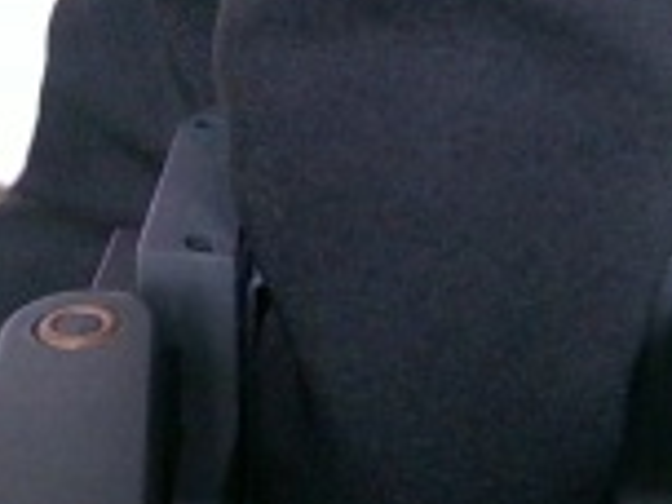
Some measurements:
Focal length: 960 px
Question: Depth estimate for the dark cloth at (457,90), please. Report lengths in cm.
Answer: Around 8.1 cm.

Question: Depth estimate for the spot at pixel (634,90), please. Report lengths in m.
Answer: That's 0.081 m.

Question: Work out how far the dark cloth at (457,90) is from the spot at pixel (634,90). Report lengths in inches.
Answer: Just about 0.6 in.

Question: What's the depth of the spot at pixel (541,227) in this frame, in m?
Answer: Depth: 0.081 m.

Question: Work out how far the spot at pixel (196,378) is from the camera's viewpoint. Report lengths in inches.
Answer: It's 3.3 in away.

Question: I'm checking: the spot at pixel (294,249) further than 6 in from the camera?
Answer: no

